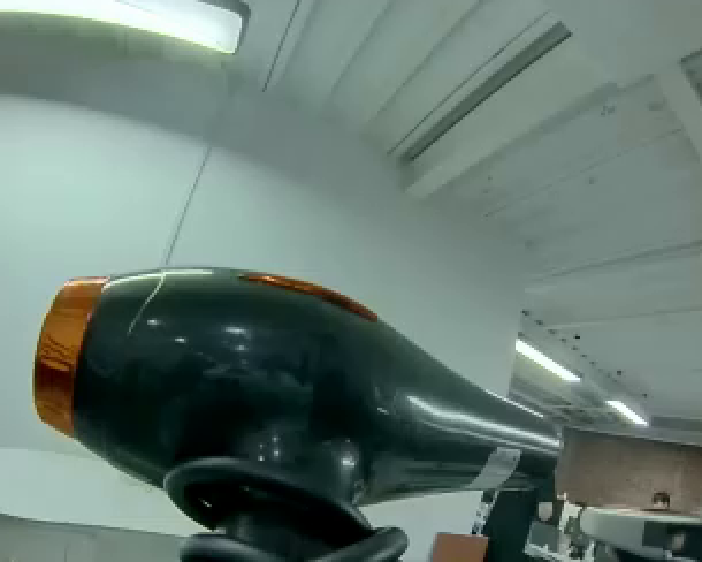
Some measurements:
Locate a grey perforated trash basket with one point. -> Not found.
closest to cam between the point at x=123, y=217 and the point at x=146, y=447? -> The point at x=146, y=447.
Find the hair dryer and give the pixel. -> x=240, y=383
